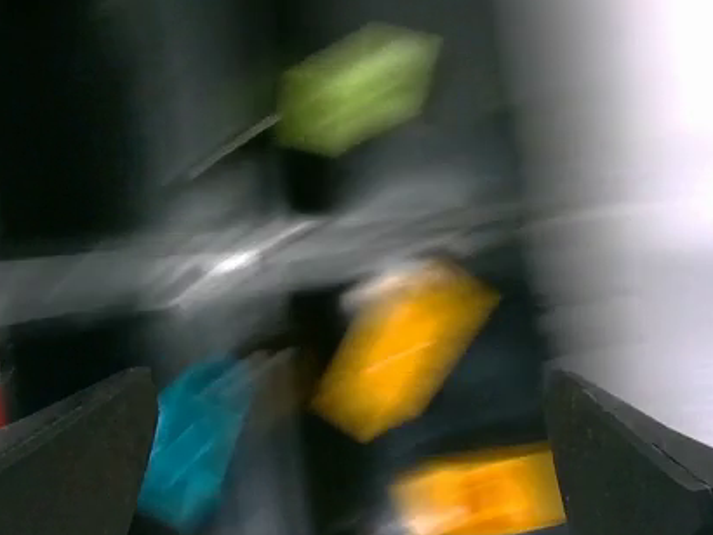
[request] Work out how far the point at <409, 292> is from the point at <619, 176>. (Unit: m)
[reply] 0.101 m
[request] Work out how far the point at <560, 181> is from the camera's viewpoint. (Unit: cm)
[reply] 29.0 cm
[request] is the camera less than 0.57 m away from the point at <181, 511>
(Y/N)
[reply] Y
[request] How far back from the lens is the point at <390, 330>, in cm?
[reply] 29.0 cm
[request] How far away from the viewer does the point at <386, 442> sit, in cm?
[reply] 31.1 cm
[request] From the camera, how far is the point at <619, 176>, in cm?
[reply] 28.3 cm
